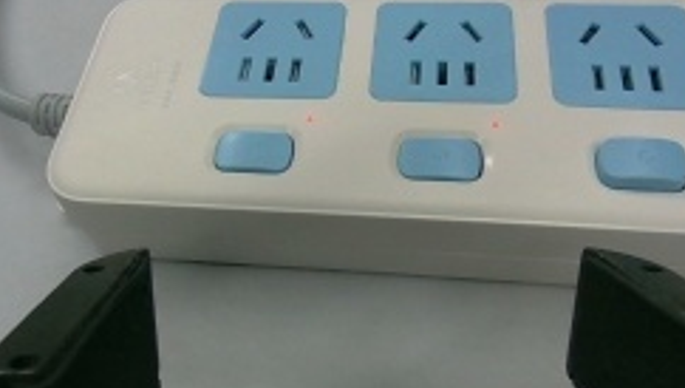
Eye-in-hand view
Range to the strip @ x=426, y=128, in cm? Approximately 14.1 cm
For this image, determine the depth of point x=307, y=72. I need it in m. Approximately 0.153 m
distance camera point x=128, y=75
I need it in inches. Approximately 6.2 in
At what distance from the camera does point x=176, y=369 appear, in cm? Approximately 14.1 cm
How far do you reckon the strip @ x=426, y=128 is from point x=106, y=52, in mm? Approximately 87 mm
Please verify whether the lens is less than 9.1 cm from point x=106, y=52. No
